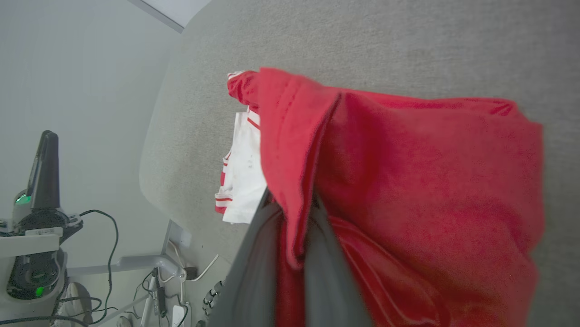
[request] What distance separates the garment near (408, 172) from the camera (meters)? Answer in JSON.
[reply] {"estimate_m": 0.125}
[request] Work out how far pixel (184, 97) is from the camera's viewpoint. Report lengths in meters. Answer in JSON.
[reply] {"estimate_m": 0.419}
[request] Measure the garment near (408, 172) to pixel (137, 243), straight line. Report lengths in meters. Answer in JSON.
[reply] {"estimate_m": 1.290}
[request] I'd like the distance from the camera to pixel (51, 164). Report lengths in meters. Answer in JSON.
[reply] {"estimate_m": 0.228}
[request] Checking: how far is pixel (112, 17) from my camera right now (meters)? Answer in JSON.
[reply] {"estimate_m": 0.797}
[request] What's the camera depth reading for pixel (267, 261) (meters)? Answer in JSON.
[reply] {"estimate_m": 0.063}
